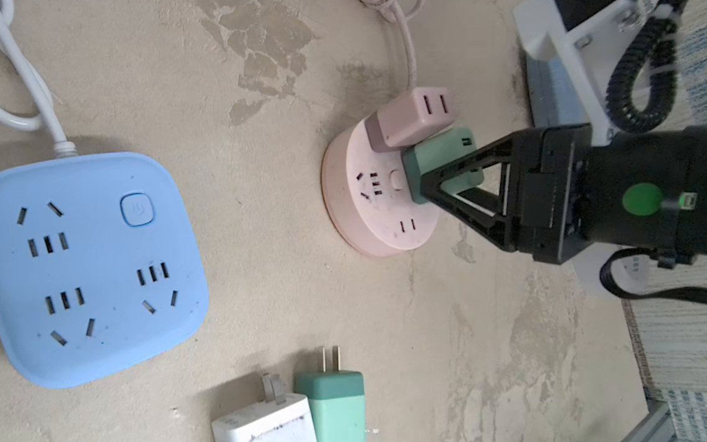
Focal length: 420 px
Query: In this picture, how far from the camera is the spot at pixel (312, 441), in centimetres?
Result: around 23.1 centimetres
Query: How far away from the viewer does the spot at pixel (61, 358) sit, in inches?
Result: around 6.1 inches
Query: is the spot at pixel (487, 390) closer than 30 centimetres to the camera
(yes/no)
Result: no
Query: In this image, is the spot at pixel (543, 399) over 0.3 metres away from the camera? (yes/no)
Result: yes
